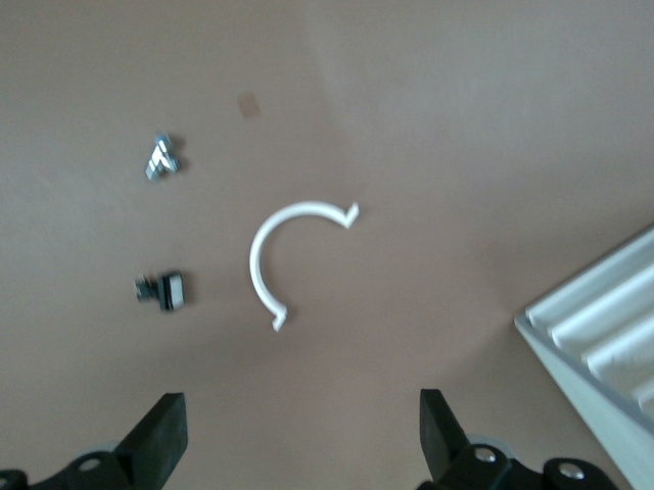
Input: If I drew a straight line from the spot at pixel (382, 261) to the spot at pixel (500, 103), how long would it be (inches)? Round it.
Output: 10 inches
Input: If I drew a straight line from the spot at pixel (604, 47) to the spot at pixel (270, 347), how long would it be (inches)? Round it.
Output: 23 inches
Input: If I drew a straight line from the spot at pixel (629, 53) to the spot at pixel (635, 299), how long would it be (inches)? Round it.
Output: 12 inches
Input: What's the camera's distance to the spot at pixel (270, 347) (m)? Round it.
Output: 0.56 meters
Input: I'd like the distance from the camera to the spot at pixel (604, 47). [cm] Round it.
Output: 49 centimeters
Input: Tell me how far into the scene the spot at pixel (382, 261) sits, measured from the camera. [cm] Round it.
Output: 54 centimeters
